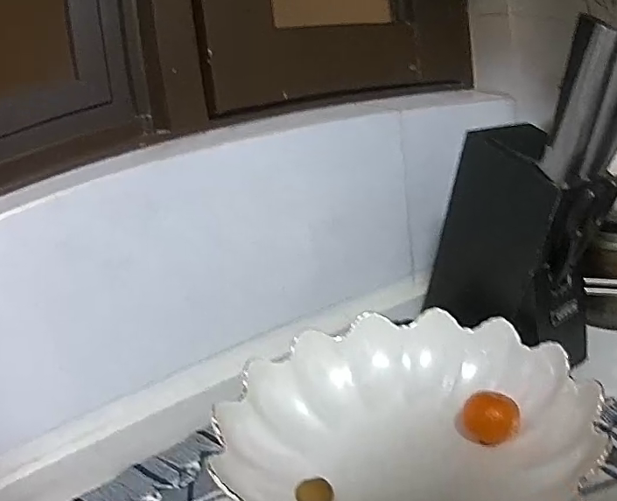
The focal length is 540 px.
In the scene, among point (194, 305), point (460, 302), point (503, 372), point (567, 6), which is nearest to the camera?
point (503, 372)

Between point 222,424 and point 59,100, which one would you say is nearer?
point 222,424

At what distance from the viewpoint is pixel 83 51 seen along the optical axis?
0.499m

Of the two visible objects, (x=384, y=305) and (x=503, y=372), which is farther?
(x=384, y=305)

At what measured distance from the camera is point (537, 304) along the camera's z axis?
1.416ft

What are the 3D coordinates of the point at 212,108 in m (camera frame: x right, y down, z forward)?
(-0.095, -0.140, 0.509)

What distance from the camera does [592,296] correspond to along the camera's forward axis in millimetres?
532

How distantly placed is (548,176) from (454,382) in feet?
0.649

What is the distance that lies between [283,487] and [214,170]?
262 millimetres

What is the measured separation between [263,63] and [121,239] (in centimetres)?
22.8

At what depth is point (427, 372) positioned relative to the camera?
463mm

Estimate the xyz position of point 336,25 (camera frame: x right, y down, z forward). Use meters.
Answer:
(0.023, -0.248, 0.554)

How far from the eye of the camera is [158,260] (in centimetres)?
44.1

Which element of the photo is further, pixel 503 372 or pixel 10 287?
pixel 503 372

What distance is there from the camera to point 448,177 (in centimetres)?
59.6

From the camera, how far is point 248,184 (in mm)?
471

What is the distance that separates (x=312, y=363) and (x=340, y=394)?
0.038 m

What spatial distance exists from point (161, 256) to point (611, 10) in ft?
1.845

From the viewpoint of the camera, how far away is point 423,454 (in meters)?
0.393

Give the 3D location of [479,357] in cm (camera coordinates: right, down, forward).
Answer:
(15.0, 9.1, 44.9)

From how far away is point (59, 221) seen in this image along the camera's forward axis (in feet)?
1.279

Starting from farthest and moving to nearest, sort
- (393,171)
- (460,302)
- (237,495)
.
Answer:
(393,171), (460,302), (237,495)

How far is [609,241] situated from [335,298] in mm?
296
